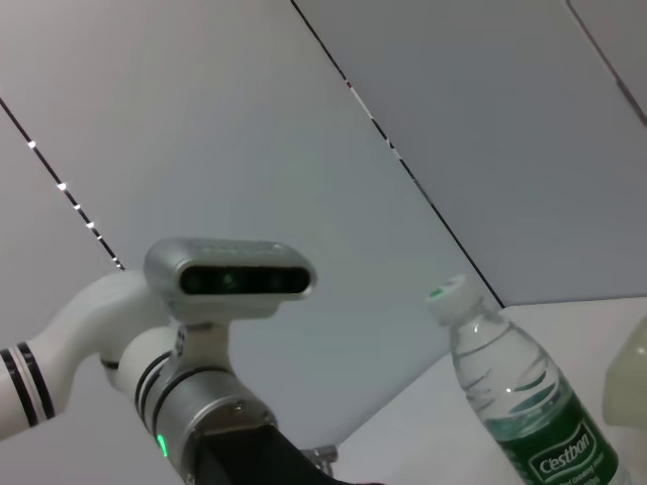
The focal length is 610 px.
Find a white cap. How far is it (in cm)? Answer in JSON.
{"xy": [457, 297], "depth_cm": 38.0}
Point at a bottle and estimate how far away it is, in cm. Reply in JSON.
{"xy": [520, 394], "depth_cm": 37.5}
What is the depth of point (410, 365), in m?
0.875
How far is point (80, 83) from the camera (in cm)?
78.9
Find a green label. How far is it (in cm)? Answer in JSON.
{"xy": [569, 452], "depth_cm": 37.2}
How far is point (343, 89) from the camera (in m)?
0.884
